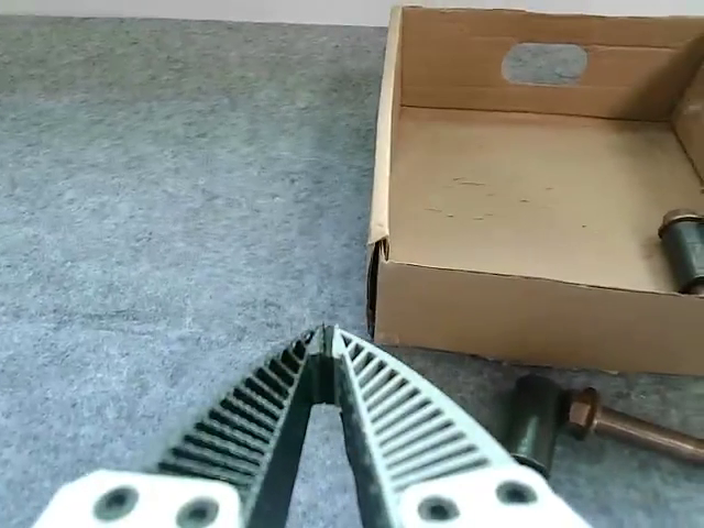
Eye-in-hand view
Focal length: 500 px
the point at (255, 207) depth from viewpoint: 25.1 cm
point-to-point distance the point at (51, 339)–the point at (528, 35): 28.0 cm
the point at (51, 339) distance from viewpoint: 20.3 cm
estimated depth of the point at (528, 35): 27.7 cm
farther item, the point at (547, 391) vs the point at (622, 221): The point at (622, 221)
